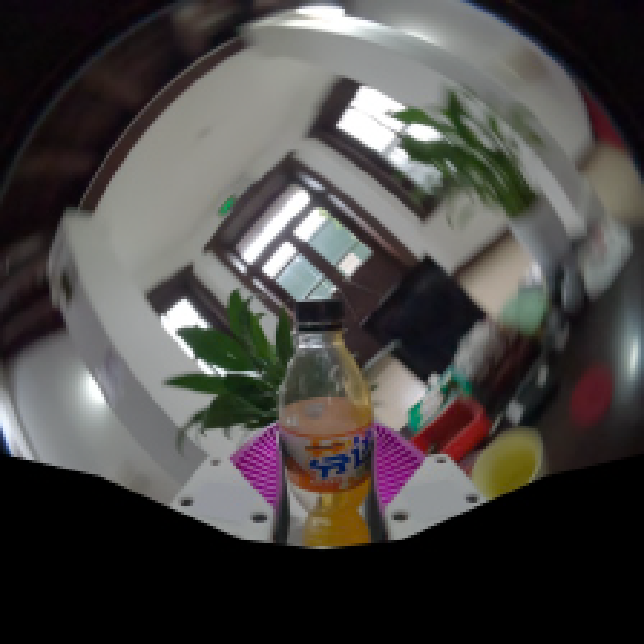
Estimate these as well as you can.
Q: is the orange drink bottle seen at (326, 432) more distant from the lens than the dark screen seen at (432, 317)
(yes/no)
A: No
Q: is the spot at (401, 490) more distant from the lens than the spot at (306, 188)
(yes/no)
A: No
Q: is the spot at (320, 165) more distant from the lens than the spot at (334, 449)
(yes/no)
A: Yes
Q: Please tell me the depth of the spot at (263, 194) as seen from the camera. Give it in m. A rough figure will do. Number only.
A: 3.3
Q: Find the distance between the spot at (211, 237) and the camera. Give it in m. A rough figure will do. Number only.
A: 3.3
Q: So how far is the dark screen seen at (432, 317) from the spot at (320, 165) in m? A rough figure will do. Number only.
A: 3.2
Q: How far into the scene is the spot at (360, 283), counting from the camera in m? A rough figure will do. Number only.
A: 3.6
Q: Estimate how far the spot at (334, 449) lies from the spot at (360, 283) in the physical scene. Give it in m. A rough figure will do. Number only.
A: 3.5
